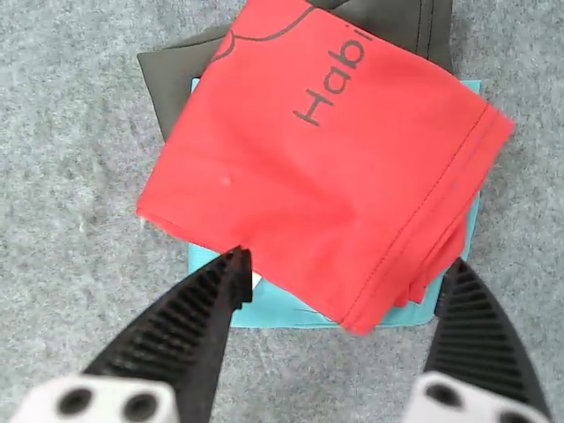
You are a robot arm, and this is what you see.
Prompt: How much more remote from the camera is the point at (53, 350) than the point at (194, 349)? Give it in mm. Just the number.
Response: 188

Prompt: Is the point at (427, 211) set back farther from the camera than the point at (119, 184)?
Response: No.

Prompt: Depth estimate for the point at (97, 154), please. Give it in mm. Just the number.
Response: 260

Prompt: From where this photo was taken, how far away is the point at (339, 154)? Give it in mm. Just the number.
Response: 194

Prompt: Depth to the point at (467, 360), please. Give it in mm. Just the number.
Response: 87

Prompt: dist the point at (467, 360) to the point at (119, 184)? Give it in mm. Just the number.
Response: 232

